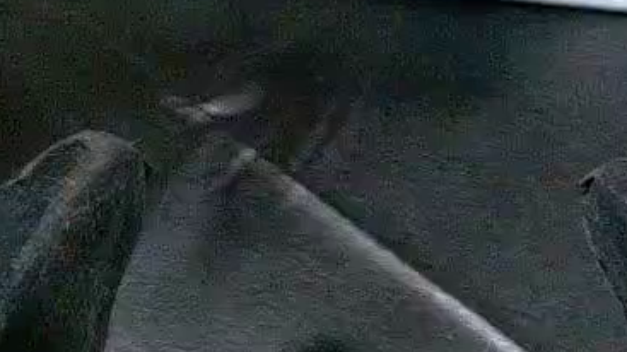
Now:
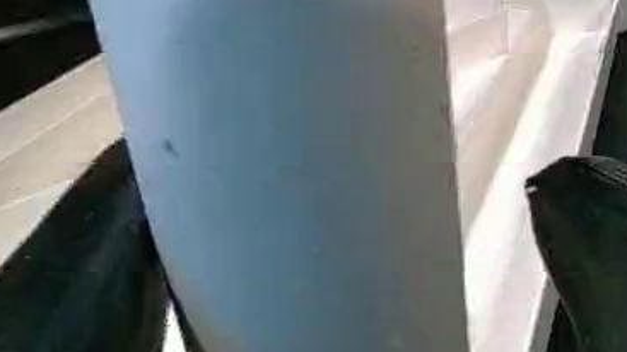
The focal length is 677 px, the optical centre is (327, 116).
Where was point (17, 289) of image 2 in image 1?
on the gripper
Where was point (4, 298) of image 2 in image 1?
on the gripper
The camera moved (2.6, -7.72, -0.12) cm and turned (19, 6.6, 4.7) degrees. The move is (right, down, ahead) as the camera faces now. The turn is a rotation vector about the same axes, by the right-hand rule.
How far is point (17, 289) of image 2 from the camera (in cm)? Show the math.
In image 1: it moves with the camera, so can't triangulate
Depth by eye ≈ 6.8 cm
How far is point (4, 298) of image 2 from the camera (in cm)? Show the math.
In image 1: it moves with the camera, so can't triangulate
Depth by eye ≈ 6.7 cm
